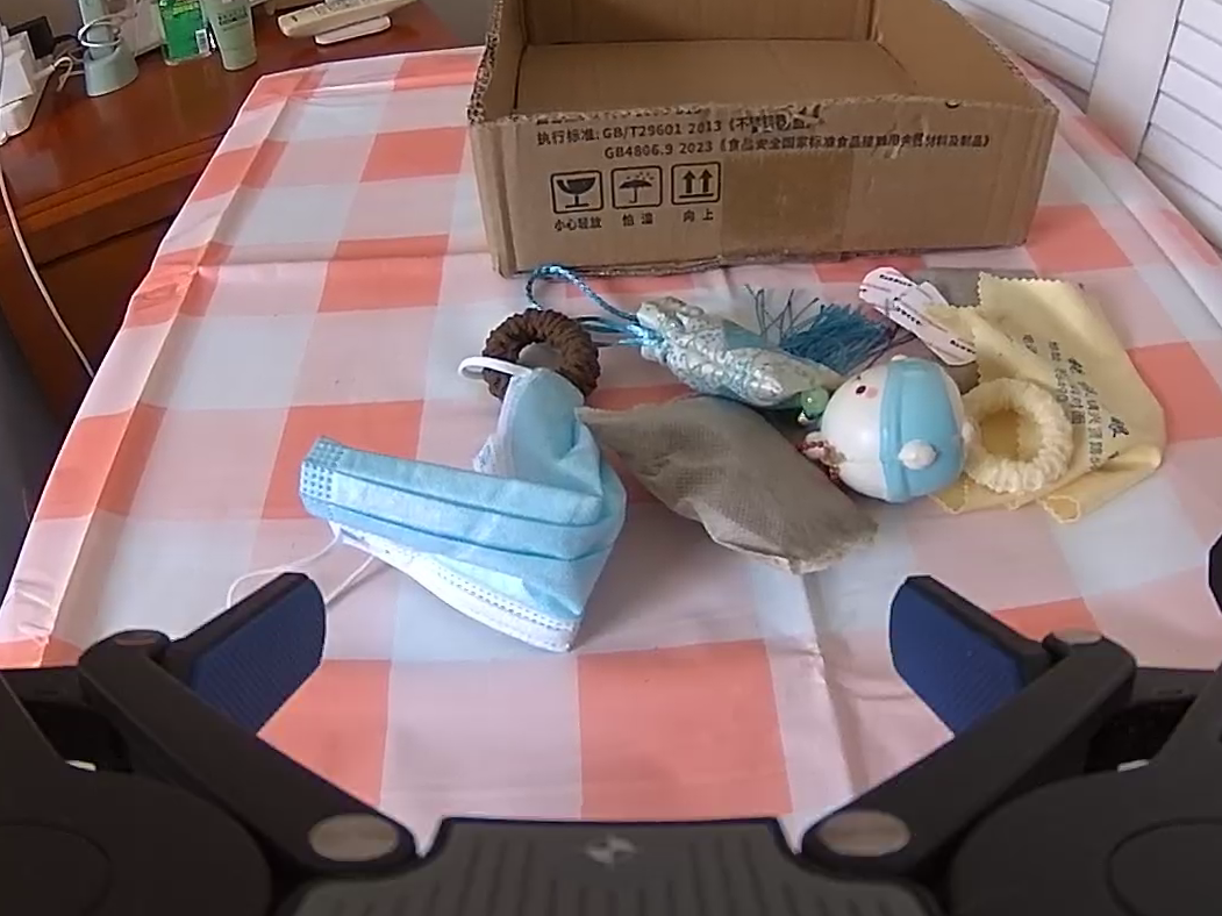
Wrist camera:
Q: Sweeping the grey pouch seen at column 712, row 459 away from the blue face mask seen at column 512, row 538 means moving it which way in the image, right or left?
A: Right.
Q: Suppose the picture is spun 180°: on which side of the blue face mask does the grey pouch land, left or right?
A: Left.
